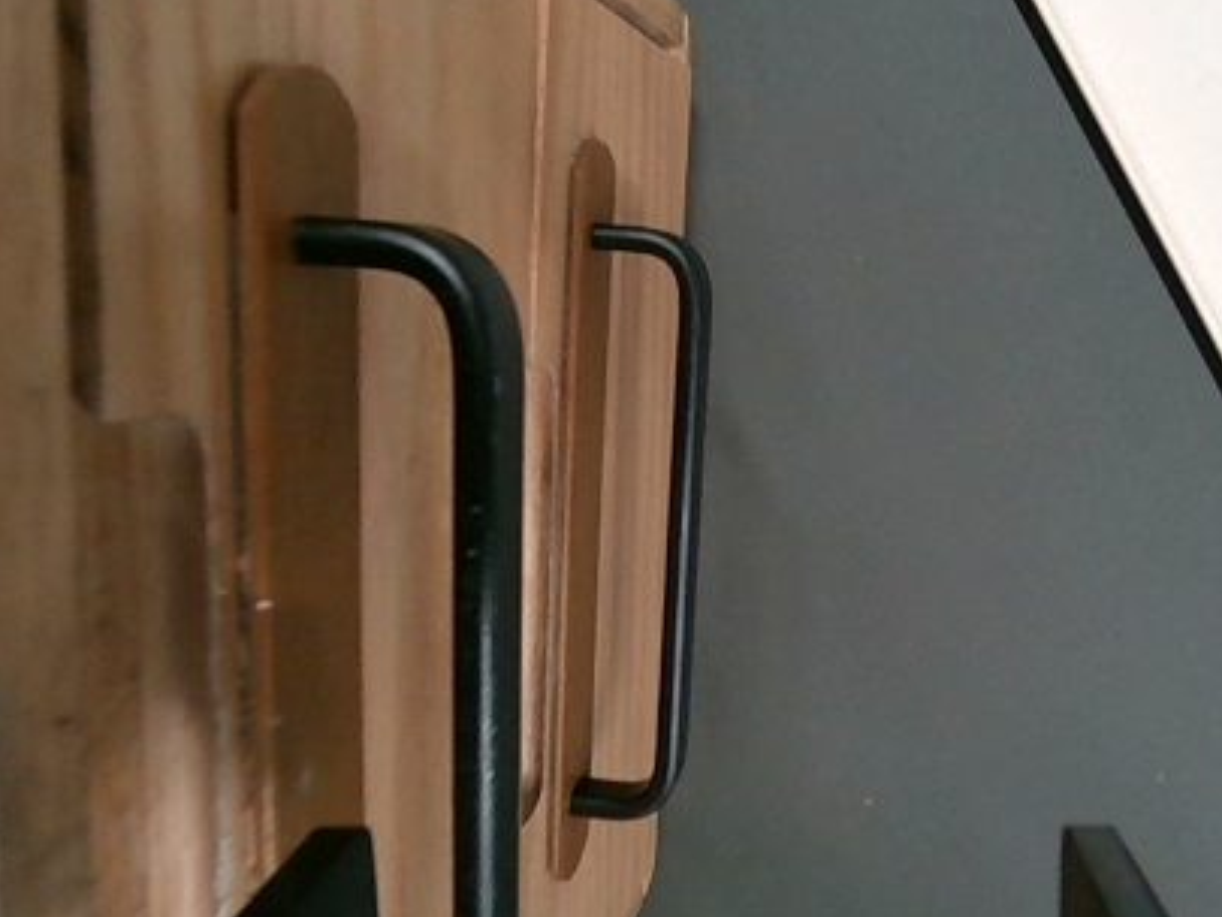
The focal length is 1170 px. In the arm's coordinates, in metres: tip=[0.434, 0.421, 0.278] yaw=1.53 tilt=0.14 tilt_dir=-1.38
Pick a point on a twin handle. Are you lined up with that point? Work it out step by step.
Twin handle: pixel (677, 517)
Going straight down, the gripper lands at: (861, 463)
Gap right in the image ≈ -0.044 m
Gap up in the image ≈ 0.005 m, after correcting for the viewing angle (in raw pixels, the point is below the landing spot)
Image right, in the arm's axes = (cos(yaw), sin(yaw)) = (cos(1.53), sin(1.53)) = (0.041, 0.999)
Image up, in the arm's axes = (-sin(yaw), cos(yaw)) = (-0.999, 0.041)
Move = gap right × image right + gap up × image up = -0.044 × (0.041, 0.999) + 0.005 × (-0.999, 0.041) = (-0.007, -0.044) m
Target = tip + move = (0.434, 0.421) + (-0.007, -0.044) = (0.427, 0.377) m
Length of the move = √((-0.007)² + (-0.044)²) = 0.045 m
Lined up (within 0.02 m)? 0.045 ≥ 0.02, so no
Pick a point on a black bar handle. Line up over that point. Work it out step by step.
Black bar handle: pixel (487, 692)
Going straight down, the gripper lands at: (861, 463)
Gap right in the image ≈ -0.035 m
Gap up in the image ≈ 0.016 m, after correcting for the viewing angle (in raw pixels, the point is below the landing spot)
Image right, in the arm's axes = (cos(yaw), sin(yaw)) = (cos(1.53), sin(1.53)) = (0.041, 0.999)
Image up, in the arm's axes = (-sin(yaw), cos(yaw)) = (-0.999, 0.041)
Move = gap right × image right + gap up × image up = -0.035 × (0.041, 0.999) + 0.016 × (-0.999, 0.041) = (-0.017, -0.034) m
Target = tip + move = (0.434, 0.421) + (-0.017, -0.034) = (0.417, 0.387) m
Length of the move = √((-0.017)² + (-0.034)²) = 0.038 m
Lined up before moving (within 0.02 m)? 0.038 ≥ 0.02, so no
